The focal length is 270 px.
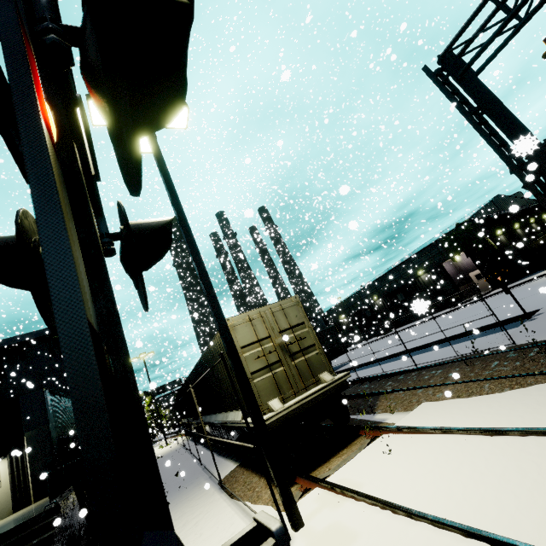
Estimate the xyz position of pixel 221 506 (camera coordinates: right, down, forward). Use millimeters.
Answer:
(-1337, 6046, 7074)

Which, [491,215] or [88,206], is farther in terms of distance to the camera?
[491,215]

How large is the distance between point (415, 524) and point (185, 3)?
16.9 feet

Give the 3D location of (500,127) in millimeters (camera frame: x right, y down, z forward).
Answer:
(6643, -4250, 7977)

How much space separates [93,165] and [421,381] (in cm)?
1034

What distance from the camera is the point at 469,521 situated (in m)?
3.07

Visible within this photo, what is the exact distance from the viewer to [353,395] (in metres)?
10.9

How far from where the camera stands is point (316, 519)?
4402mm

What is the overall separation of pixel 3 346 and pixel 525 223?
203ft

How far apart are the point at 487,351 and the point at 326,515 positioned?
24.3 ft

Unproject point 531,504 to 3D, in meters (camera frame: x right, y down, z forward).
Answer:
(2.77, 2.49, 2.93)

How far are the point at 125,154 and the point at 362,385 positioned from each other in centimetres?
1410

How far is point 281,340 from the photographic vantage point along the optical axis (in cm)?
778

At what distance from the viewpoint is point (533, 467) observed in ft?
11.2

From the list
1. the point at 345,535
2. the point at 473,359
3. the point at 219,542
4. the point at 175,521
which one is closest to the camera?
the point at 345,535

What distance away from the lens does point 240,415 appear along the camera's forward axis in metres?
8.02

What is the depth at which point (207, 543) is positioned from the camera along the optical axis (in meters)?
5.59

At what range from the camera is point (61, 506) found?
8.69 m

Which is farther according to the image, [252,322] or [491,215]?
[491,215]

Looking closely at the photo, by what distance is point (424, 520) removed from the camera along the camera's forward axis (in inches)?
131

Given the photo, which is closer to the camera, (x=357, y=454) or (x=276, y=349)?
(x=357, y=454)

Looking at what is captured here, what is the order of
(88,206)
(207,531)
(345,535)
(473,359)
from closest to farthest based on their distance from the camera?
(88,206)
(345,535)
(207,531)
(473,359)

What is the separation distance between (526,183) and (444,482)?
8.04 meters
